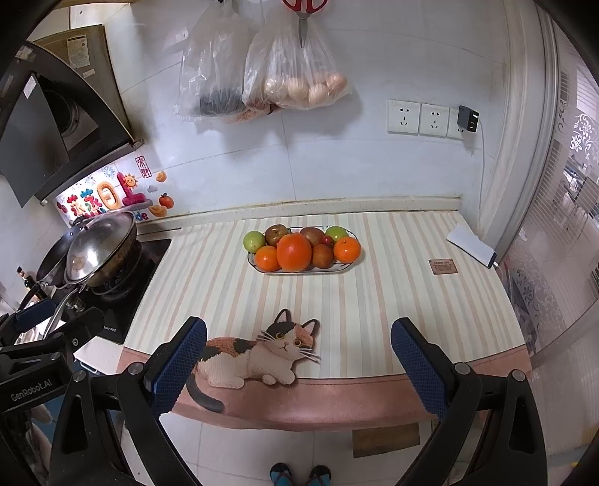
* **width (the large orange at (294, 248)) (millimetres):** 77
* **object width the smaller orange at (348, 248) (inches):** 2.5
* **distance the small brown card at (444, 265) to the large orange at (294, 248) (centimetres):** 38.4
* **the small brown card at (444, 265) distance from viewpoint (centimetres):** 50.5
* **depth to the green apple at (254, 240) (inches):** 21.7
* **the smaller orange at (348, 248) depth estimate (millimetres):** 501
